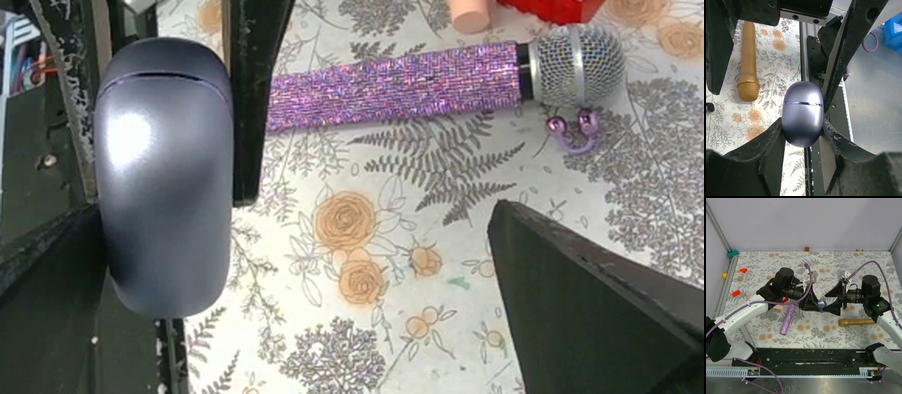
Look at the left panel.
Q: Which way is the purple buds near (571, 129) from the fingertips, left or right, and how far?
a) 16.3 centimeters right
b) 16.3 centimeters left
A: a) 16.3 centimeters right
Q: How far left/right must the TCP travel to sit in line with the glitter mic near (448, 87)?
a) 8.8 centimeters right
b) 8.8 centimeters left
A: a) 8.8 centimeters right
Q: At what distance from the camera does the purple buds near (571, 129) appear?
a) 19.9 centimeters
b) 9.8 centimeters
c) 40.6 centimeters
A: c) 40.6 centimeters
Q: How far must I push the gripper forward so the fingertips line up with the glitter mic near (448, 87)?
a) 144.5 centimeters
b) 74.7 centimeters
c) 38.6 centimeters
d) 19.9 centimeters
A: d) 19.9 centimeters
